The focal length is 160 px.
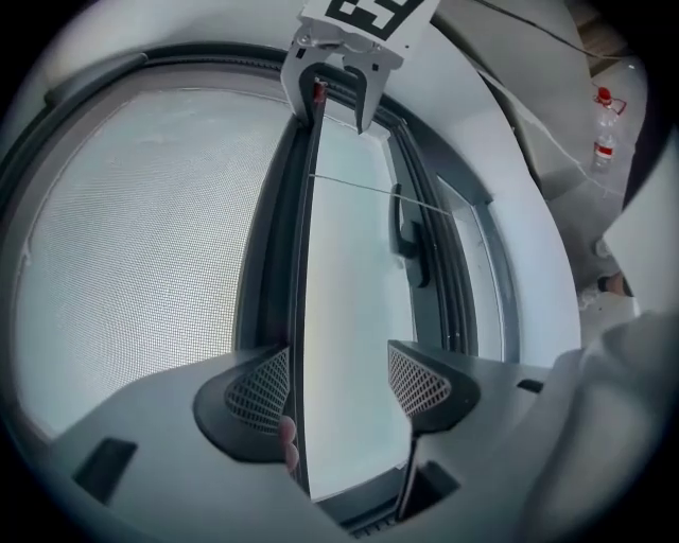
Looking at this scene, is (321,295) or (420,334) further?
(420,334)

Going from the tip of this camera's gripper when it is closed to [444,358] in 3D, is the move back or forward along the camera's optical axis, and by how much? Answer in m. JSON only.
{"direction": "back", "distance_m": 0.050}

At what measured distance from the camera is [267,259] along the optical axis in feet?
0.341

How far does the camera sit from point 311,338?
0.169 meters

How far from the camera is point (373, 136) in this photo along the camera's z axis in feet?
1.234

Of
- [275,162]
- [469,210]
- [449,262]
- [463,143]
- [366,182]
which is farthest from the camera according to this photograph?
[469,210]

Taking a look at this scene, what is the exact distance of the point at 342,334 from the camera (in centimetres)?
18.7

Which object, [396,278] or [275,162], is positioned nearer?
[275,162]

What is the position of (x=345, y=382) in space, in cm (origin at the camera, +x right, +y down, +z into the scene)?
(0.7, 13.7, 17.1)

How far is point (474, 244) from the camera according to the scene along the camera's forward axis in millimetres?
616

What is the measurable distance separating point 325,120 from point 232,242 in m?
0.387

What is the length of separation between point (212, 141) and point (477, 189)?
0.994 m

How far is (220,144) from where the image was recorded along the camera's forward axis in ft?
0.586

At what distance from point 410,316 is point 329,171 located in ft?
0.939

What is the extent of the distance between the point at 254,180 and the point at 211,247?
0.363 feet

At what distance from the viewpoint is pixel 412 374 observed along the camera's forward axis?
6.9cm

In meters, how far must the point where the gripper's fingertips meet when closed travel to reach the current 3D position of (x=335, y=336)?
0.079

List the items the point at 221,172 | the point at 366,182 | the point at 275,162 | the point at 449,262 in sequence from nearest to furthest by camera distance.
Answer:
the point at 275,162 < the point at 221,172 < the point at 449,262 < the point at 366,182

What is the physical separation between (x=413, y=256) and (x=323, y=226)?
5.79 inches

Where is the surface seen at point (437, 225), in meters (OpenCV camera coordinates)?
(0.168, -0.076, 0.245)

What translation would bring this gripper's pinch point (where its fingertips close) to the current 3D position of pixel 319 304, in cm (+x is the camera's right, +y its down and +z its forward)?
(-3.2, -1.1, 7.6)

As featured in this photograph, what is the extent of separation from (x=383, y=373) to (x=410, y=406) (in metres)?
0.146

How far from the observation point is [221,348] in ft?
0.415

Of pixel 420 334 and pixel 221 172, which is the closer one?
pixel 221 172

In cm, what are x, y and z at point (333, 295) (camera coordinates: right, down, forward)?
(-0.8, 3.2, 19.7)

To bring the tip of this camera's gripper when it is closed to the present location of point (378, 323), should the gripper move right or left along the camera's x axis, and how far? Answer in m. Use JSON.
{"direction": "right", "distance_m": 0.045}

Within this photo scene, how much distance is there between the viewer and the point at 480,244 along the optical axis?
2.148ft
